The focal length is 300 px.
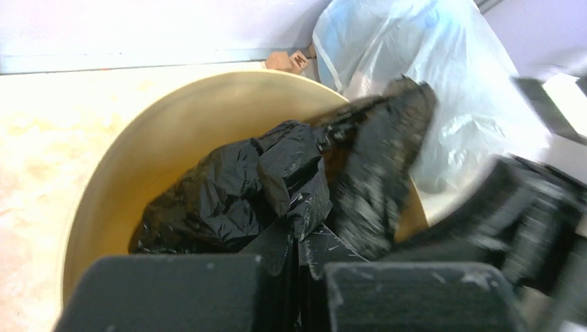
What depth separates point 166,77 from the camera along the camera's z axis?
42.3 cm

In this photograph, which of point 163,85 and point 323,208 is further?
point 163,85

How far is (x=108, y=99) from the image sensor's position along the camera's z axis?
377 mm

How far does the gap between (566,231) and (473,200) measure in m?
0.042

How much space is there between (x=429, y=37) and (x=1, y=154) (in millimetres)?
499

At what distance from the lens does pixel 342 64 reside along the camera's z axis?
1.470 feet

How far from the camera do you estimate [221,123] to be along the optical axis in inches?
8.21

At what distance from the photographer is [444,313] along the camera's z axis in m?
0.030

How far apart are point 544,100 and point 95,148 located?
0.423 meters

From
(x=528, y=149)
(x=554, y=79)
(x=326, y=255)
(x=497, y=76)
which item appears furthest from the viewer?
(x=497, y=76)

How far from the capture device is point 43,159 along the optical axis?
0.328m

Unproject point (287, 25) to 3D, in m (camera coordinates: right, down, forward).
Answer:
(-0.018, -0.237, 0.501)

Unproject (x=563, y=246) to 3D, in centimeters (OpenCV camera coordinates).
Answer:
(12.4, 3.8, 13.8)

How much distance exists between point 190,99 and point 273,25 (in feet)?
1.198

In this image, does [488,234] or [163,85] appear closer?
[488,234]

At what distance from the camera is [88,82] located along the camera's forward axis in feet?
1.223

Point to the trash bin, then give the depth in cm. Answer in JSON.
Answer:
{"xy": [159, 131], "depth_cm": 17.0}

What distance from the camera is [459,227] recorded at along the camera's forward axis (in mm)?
164
